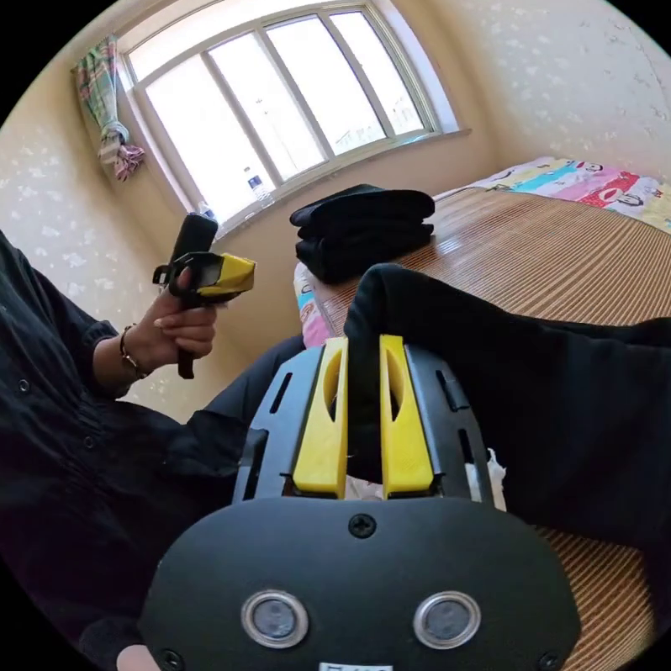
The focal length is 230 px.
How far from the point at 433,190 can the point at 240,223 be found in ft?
4.276

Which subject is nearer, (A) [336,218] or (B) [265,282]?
(A) [336,218]

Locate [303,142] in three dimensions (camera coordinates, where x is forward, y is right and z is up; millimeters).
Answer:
(1260, -248, 1285)

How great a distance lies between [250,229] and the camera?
1364 millimetres

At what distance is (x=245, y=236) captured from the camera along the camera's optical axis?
1.381 m

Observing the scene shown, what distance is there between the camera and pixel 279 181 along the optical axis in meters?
1.341

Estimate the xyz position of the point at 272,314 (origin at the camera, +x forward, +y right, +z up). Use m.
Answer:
(1.666, -0.454, 0.149)

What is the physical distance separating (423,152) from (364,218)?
1.238m

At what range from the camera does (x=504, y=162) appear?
117.0cm

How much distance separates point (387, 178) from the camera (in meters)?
1.313

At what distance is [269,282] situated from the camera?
5.095 ft

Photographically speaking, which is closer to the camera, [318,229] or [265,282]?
[318,229]

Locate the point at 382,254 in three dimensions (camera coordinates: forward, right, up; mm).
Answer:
(608, 124, 222)

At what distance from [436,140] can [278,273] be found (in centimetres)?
143.2

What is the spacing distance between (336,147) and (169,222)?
1.201 metres

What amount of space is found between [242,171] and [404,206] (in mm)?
1302

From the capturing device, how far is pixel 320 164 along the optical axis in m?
1.341

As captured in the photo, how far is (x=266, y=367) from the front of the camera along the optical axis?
21.59 inches

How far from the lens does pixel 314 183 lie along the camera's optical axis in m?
1.296

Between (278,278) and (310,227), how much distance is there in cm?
102.3
